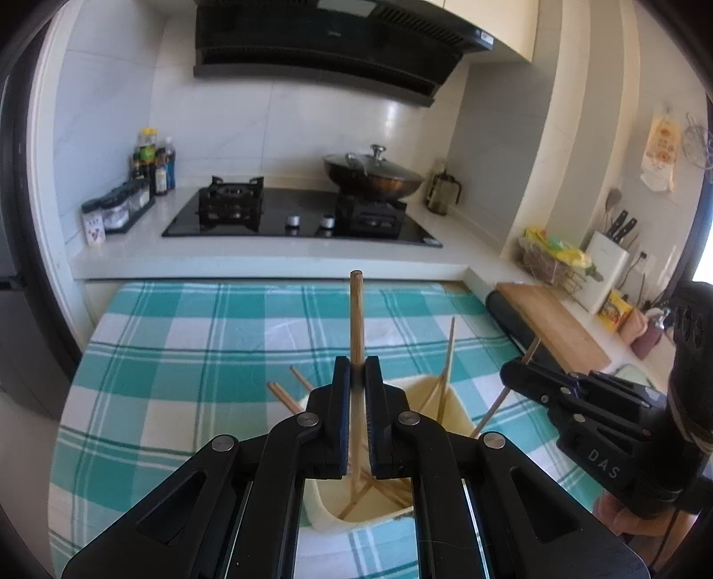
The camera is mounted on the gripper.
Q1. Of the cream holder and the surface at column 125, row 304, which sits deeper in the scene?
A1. The surface at column 125, row 304.

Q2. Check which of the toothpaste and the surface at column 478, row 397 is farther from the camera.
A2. I can't find the toothpaste in this picture.

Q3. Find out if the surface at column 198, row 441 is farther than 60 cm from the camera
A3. No.

